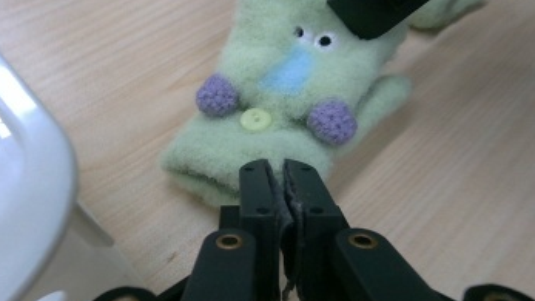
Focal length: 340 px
To fit around the purple bobble seen at [330, 119], the fingers should spread 1.4cm.
